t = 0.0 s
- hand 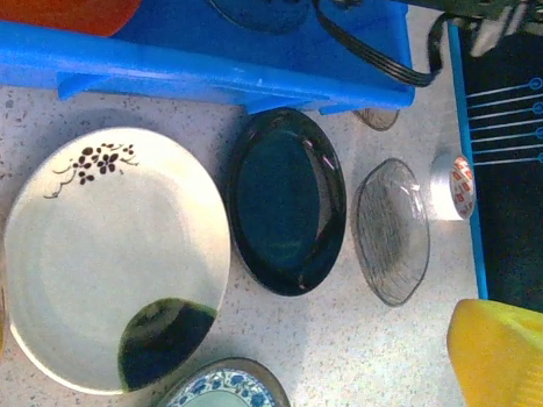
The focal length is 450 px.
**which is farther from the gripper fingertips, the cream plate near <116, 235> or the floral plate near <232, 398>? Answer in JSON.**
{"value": "floral plate"}

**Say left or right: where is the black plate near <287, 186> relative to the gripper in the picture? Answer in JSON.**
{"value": "right"}

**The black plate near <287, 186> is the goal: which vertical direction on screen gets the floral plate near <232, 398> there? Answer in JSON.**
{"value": "up"}

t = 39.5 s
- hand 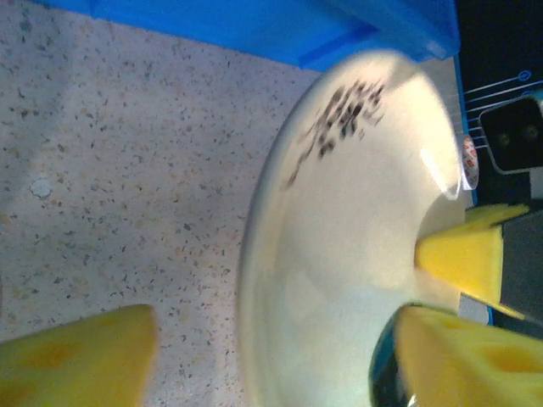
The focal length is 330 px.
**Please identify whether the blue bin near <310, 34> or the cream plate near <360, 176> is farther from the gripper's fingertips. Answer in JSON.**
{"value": "blue bin"}

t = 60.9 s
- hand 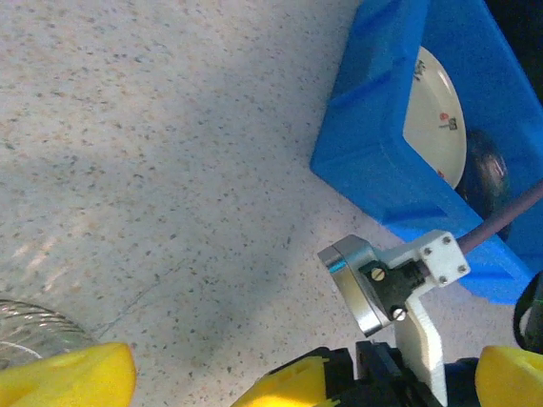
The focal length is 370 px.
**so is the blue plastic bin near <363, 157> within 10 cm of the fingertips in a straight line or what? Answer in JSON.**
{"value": false}

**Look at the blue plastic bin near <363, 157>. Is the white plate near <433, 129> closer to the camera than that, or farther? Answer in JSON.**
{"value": "farther"}

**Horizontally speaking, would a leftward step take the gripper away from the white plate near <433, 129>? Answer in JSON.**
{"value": true}

